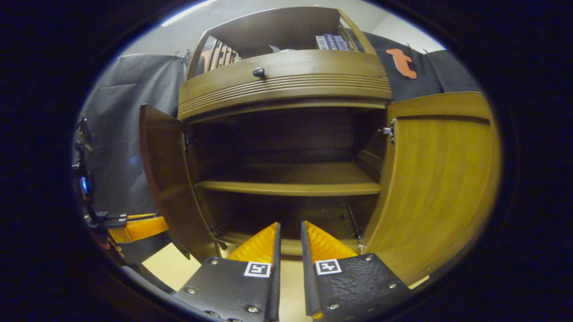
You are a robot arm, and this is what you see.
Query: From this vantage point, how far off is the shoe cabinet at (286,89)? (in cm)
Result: 23.9 centimeters
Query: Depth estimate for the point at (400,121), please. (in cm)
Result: 19.0 centimeters
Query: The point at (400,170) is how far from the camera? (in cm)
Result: 21.1 centimeters
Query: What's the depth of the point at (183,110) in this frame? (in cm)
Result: 28.5 centimeters
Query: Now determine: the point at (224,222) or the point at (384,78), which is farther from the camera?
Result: the point at (224,222)
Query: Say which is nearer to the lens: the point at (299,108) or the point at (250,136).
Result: the point at (299,108)
